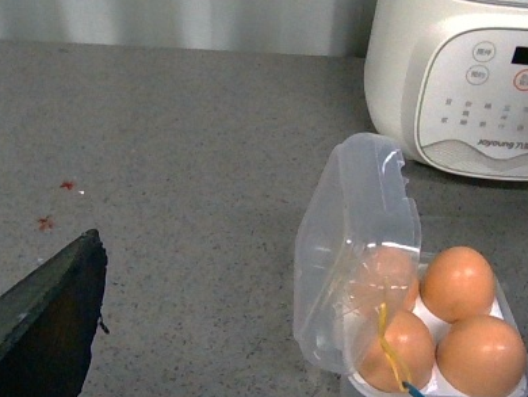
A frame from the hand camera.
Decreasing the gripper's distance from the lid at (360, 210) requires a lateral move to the right.
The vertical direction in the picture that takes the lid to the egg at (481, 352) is down.
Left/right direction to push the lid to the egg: right.
